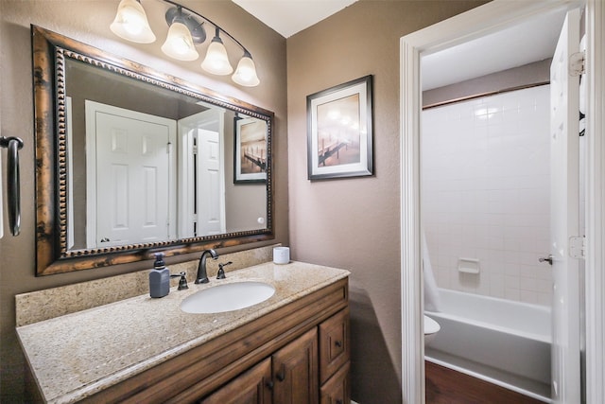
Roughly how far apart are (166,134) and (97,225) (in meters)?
0.50

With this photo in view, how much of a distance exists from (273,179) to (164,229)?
0.78 meters

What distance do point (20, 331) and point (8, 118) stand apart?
2.27 feet

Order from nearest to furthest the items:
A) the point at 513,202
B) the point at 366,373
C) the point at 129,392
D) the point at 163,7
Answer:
1. the point at 129,392
2. the point at 163,7
3. the point at 366,373
4. the point at 513,202

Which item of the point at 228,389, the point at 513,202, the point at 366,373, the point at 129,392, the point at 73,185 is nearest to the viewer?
the point at 129,392

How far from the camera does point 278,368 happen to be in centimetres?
101

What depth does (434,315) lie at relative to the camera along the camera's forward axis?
2111mm

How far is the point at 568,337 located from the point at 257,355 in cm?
137

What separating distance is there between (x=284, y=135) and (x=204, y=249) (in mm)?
961

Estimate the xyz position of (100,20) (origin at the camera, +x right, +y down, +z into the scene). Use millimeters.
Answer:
(-818, -735, 1060)

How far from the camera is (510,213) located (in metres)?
2.34

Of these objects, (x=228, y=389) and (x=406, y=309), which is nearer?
(x=228, y=389)

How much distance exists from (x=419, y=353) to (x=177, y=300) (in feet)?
4.04

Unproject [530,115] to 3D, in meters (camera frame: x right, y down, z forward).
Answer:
(1.96, -0.74, 2.24)

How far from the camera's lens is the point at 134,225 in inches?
45.5

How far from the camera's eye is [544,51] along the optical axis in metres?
2.03

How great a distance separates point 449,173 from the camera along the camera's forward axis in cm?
268

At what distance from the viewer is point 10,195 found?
2.19ft

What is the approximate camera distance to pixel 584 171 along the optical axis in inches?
41.9

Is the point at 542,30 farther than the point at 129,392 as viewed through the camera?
Yes

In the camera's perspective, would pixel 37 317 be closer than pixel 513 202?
Yes

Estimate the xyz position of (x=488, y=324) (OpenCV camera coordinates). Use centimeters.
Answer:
(138, 91, 194)

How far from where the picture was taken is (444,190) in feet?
8.90
